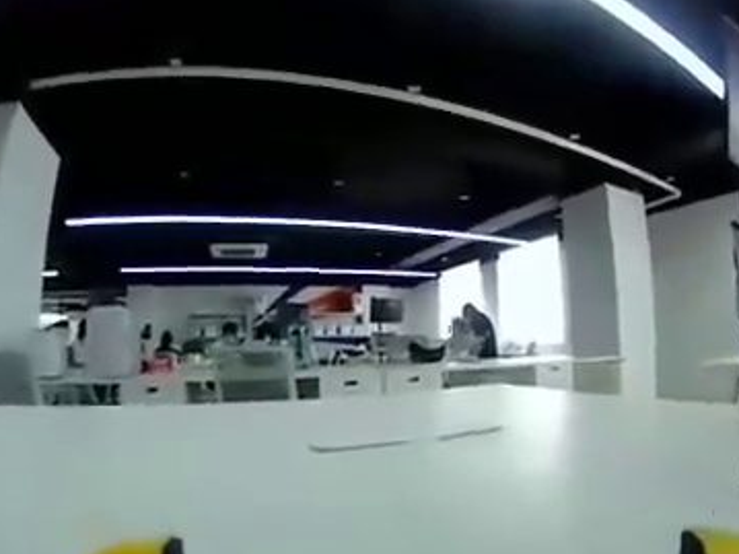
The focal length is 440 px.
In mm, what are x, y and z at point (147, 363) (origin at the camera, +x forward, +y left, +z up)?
(2734, 1587, -547)

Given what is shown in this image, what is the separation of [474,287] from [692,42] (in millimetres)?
4726

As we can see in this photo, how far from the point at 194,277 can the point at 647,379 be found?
6.128 metres

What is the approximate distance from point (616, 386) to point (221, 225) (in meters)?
5.094

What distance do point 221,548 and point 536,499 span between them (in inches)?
10.28

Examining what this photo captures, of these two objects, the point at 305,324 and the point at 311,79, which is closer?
the point at 311,79

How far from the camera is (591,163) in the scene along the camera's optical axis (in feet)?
13.413

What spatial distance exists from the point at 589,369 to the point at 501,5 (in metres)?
3.607

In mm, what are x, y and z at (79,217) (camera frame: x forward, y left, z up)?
(4462, 3603, 865)

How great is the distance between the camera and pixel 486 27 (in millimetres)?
2416

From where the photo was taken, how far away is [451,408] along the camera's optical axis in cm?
87.8

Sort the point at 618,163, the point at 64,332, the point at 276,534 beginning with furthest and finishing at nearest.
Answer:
the point at 618,163
the point at 64,332
the point at 276,534

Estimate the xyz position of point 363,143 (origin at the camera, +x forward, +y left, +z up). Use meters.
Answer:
(3.873, 0.079, 1.234)

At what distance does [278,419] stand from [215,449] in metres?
0.269

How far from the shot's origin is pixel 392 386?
8.792ft

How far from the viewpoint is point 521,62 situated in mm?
2719

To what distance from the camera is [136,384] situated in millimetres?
2167

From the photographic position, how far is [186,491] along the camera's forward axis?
0.368m

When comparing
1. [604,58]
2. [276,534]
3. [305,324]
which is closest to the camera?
[276,534]

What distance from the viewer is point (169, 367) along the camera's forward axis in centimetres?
295.5

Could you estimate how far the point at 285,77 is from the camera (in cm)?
273.8

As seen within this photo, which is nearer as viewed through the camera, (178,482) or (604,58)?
(178,482)

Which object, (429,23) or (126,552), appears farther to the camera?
(429,23)
